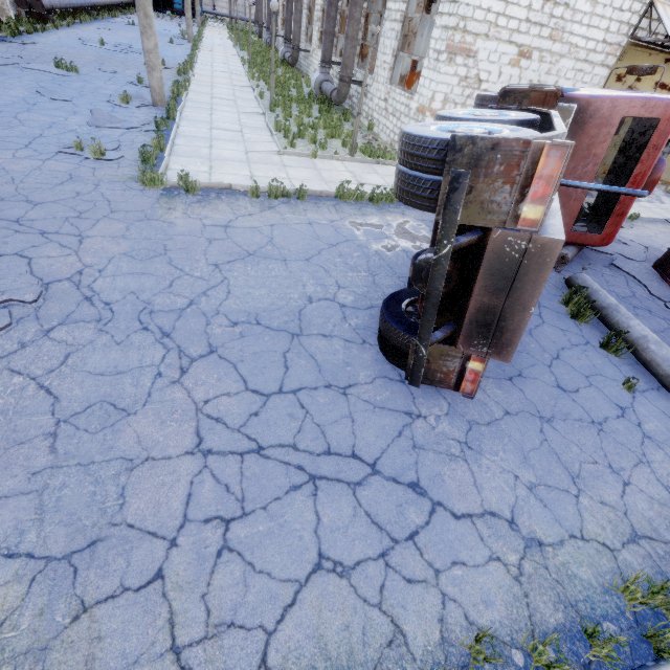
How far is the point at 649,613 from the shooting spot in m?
2.87

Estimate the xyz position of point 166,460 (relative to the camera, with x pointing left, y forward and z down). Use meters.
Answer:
(1.58, 3.14, 1.17)

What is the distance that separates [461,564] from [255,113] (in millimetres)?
16203

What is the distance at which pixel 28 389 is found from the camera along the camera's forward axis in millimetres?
3426

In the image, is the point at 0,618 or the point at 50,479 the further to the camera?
the point at 50,479

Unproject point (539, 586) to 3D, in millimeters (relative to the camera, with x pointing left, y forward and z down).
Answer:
(-1759, 2879, 2164)

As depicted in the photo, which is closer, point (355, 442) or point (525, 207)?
point (525, 207)

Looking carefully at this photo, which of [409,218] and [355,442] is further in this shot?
[409,218]

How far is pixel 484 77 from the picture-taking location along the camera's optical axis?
1077 cm

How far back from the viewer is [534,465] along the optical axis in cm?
375

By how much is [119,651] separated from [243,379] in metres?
2.37

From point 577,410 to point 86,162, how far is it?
10671 mm

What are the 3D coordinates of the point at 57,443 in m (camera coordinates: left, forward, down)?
(2.57, 3.09, 1.00)

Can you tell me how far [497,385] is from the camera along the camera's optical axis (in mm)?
4570

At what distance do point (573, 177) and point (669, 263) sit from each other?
11.4ft

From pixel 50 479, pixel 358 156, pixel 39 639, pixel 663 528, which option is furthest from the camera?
pixel 358 156

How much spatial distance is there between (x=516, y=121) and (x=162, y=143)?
870cm

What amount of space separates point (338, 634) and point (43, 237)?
262 inches

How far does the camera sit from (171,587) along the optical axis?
97.6 inches

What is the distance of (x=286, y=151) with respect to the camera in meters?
10.4

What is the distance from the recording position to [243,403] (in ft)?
12.2

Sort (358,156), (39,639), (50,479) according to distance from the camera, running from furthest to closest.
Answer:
1. (358,156)
2. (50,479)
3. (39,639)

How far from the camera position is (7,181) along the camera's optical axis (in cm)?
644
